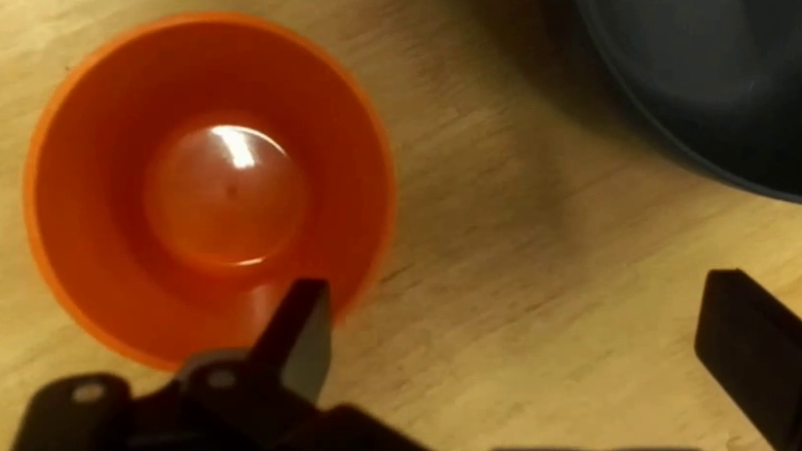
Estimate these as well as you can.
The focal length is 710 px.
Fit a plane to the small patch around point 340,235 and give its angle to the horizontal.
66°
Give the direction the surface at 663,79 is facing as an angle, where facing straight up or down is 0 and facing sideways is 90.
6°
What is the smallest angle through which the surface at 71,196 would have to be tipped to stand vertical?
21°
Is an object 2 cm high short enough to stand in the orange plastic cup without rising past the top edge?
Yes
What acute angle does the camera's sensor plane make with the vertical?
79°
